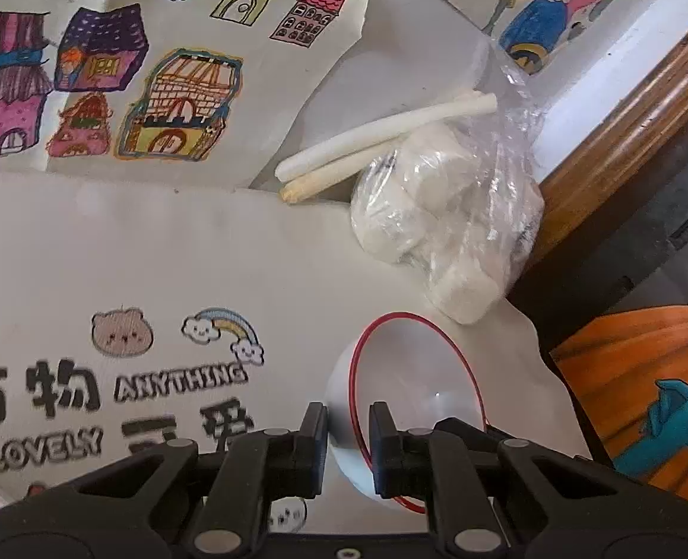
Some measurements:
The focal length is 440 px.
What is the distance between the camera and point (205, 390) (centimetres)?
Approximately 24.8 centimeters.
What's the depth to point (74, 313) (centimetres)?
Approximately 22.4 centimeters.
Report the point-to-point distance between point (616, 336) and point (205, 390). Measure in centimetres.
Approximately 69.7 centimeters.
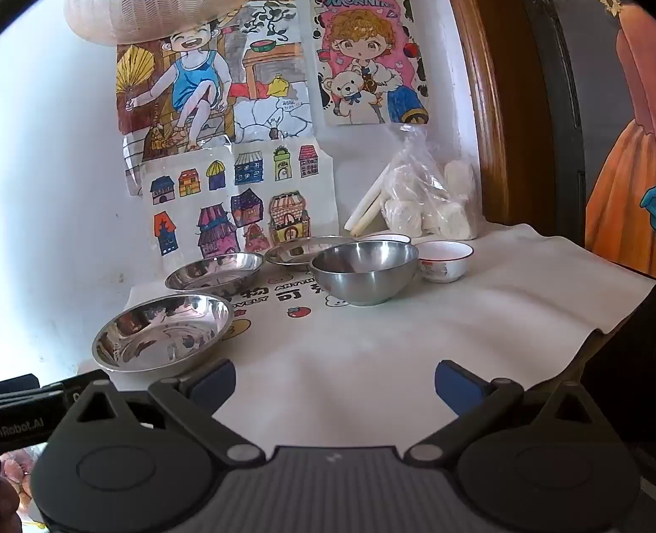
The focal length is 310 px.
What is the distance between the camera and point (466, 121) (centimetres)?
Approximately 62.7 centimeters.
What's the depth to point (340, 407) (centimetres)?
Approximately 19.9 centimeters.
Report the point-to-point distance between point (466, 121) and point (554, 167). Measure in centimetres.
Approximately 26.9 centimeters.
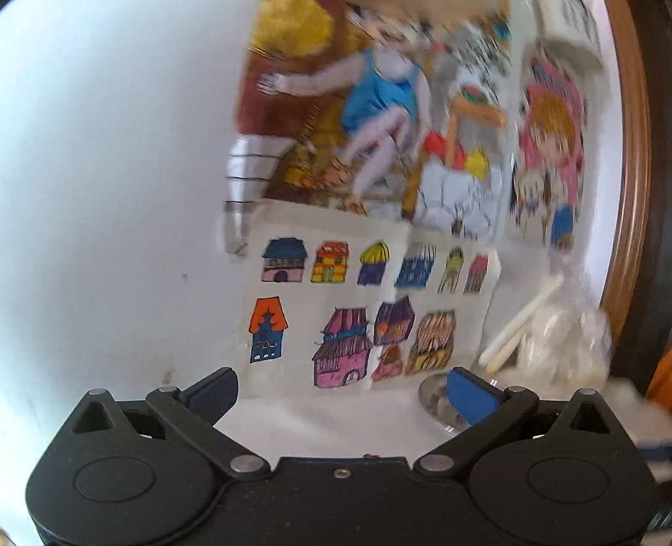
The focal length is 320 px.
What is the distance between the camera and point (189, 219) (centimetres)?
Approximately 29.3 centimeters.
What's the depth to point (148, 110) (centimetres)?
Approximately 24.8 centimeters.
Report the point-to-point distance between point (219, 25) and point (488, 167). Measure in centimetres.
Approximately 38.7 centimeters.
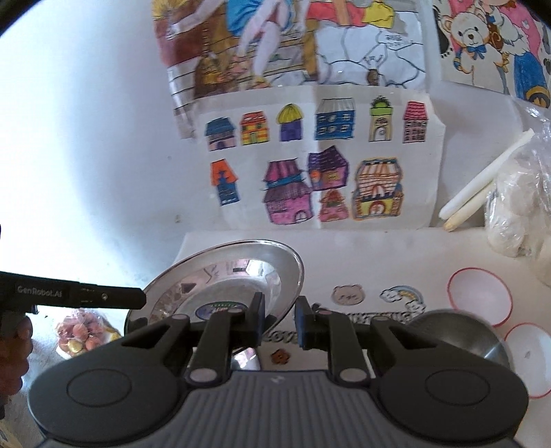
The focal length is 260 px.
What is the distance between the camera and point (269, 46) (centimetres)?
Approximately 26.5 centimeters.
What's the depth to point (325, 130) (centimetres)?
Approximately 32.4 centimeters.
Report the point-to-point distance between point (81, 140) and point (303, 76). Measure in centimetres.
Approximately 47.1 centimeters.
